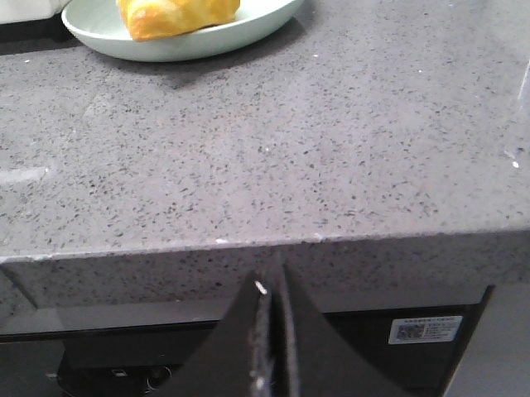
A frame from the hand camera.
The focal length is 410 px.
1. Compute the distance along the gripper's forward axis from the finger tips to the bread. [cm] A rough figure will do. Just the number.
15
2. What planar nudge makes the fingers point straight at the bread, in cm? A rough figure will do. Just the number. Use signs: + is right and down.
-7, -8
